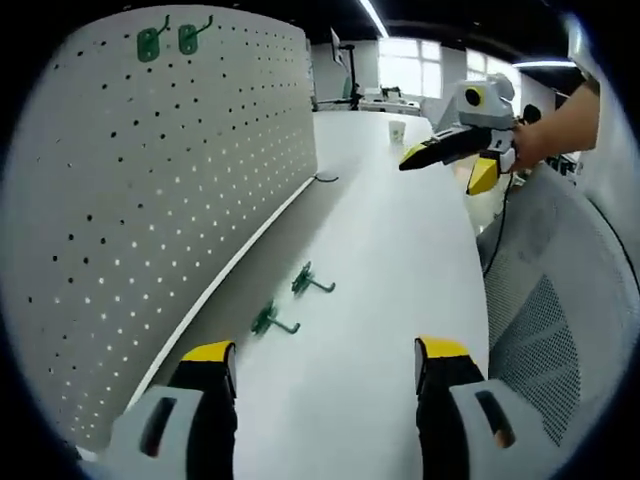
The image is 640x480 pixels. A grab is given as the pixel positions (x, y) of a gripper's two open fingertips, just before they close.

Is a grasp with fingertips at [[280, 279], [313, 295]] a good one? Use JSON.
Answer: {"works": true}

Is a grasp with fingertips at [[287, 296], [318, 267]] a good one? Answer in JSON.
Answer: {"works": true}

